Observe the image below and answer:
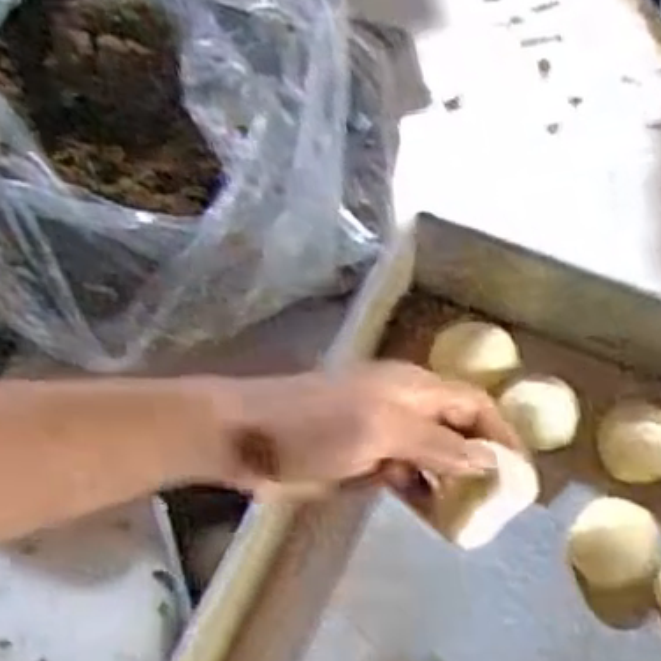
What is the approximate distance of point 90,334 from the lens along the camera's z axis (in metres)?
0.73

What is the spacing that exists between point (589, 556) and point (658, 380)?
123 mm

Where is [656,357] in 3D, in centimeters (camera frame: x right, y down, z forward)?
(19.9, 1.7, 68.5)

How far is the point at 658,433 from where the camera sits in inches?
25.87

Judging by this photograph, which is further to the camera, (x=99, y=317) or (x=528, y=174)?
(x=528, y=174)

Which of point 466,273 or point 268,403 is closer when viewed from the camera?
point 268,403

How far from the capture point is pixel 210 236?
729 mm

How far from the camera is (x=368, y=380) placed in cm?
51.8

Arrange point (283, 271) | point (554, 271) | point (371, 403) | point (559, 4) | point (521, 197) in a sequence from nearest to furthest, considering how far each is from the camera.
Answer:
point (371, 403) < point (554, 271) < point (283, 271) < point (521, 197) < point (559, 4)

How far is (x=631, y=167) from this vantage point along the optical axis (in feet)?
2.89

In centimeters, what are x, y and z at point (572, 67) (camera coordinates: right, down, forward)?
(20.3, -22.0, 95.7)

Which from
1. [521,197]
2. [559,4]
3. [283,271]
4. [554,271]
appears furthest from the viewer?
[559,4]

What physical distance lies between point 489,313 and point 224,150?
8.15 inches

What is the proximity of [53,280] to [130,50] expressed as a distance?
19.7 cm

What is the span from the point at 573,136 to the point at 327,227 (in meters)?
0.26

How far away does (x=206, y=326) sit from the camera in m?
0.74

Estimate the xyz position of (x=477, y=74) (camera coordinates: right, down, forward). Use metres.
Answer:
(0.124, -0.215, 0.960)

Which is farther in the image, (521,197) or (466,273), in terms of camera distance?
(521,197)

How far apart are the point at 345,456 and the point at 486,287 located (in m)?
0.23

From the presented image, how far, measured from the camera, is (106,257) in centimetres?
72.5

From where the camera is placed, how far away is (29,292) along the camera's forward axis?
73.0 centimetres

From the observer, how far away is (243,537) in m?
0.59

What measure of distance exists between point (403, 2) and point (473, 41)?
10.2 cm
